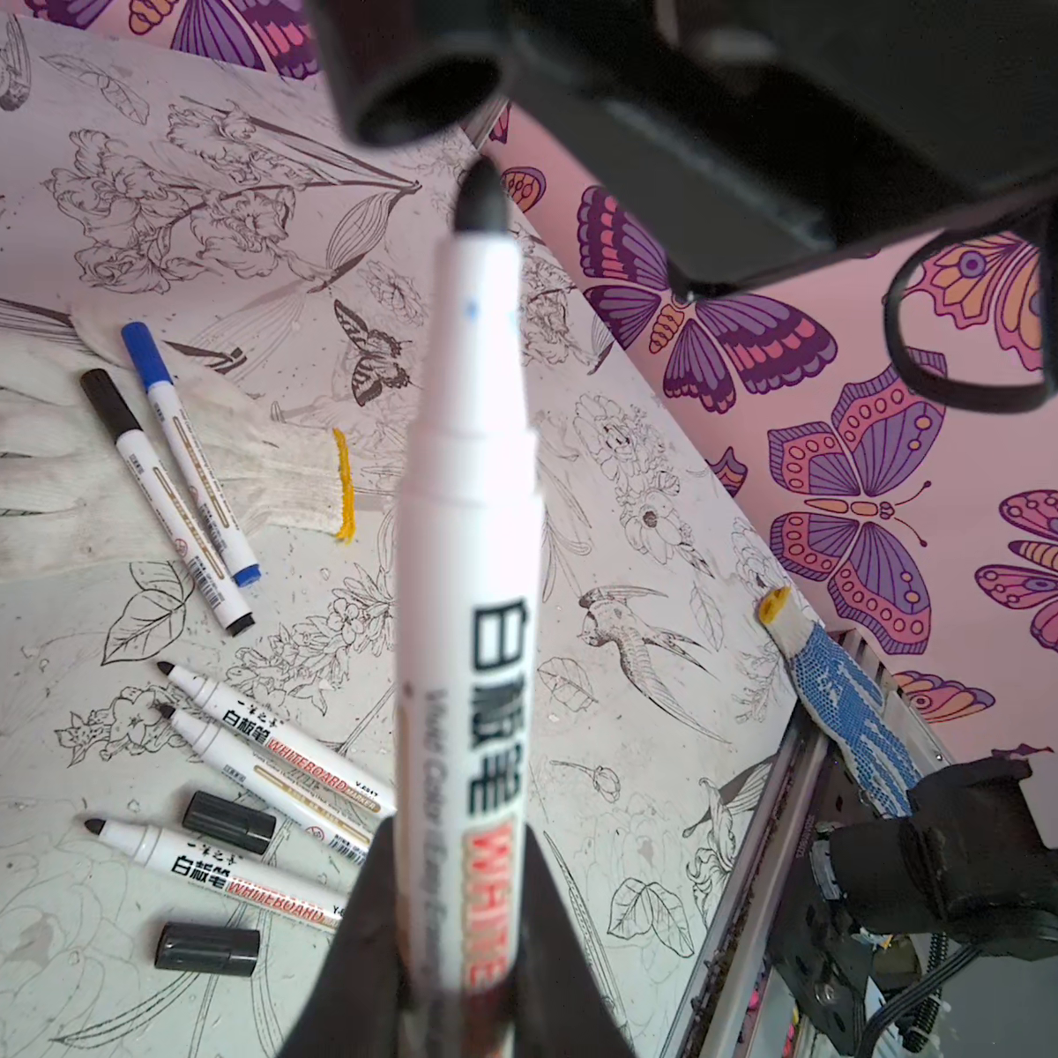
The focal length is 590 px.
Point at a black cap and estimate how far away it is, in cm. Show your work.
Pixel: (200, 949)
Edges: (158, 944), (258, 954)
Size in the image = √((258 - 158)² + (954 - 944)²) = 100 px
Real size ≈ 3.5 cm
Distance = focal length × real size / size in the image = 590 × 3.5 / 100 = 20.6 cm
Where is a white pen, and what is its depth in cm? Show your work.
Pixel: (200, 560)
Edges: (86, 371), (244, 629)
Size in the image = √((244 - 86)² + (629 - 371)²) = 303 px
Real size ≈ 13.7 cm
Distance = focal length × real size / size in the image = 590 × 13.7 / 303 = 26.7 cm
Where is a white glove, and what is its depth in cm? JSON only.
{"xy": [12, 450], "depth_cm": 25.8}
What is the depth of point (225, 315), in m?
0.374
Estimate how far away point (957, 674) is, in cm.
61.6
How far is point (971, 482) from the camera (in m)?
0.564
